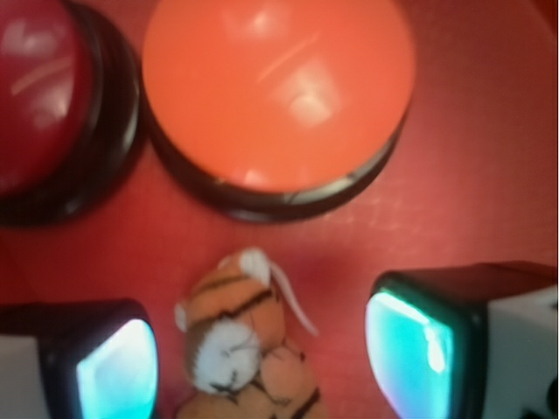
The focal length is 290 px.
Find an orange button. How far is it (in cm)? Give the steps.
Location: (278, 95)
Edge pixels: (148, 96), (410, 96)
Span in the image = 410 - 148 = 262 px
True span ~ 6.7 cm
Depth = focal length * true span / span in the image = 290 * 6.7 / 262 = 7.4 cm
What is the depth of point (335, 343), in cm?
10.1
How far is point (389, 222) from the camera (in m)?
0.10
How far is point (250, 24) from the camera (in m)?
0.07
